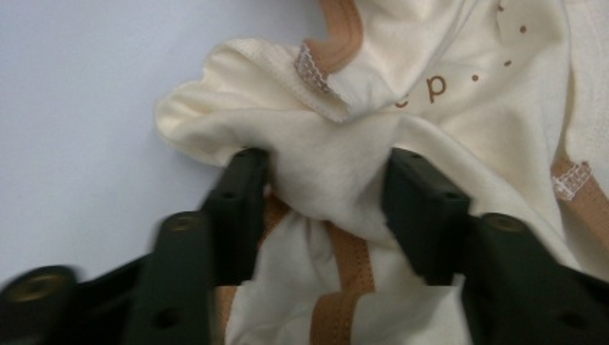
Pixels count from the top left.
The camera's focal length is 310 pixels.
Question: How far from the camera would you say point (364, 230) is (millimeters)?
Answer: I'd say 98 mm.

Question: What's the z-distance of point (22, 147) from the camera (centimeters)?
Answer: Its depth is about 12.4 cm.

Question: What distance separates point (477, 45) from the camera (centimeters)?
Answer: Looks like 11.7 cm.

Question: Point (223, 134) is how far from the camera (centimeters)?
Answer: I'd estimate 10.1 cm.

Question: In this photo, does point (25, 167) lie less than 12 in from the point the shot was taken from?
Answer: Yes.

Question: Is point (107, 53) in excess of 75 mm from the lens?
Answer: Yes.

